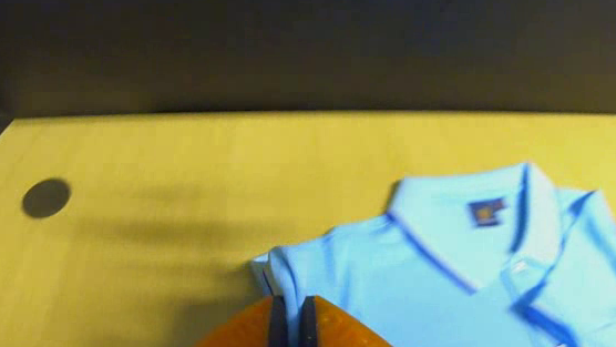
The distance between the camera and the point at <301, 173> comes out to 28.5 centimetres.
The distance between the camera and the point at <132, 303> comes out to 19.2 centimetres.
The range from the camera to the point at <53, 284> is 18.9 centimetres.
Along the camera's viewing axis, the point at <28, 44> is 20.9 centimetres out.
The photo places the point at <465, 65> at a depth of 28.3 centimetres.
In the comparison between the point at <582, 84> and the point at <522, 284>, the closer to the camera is the point at <522, 284>.
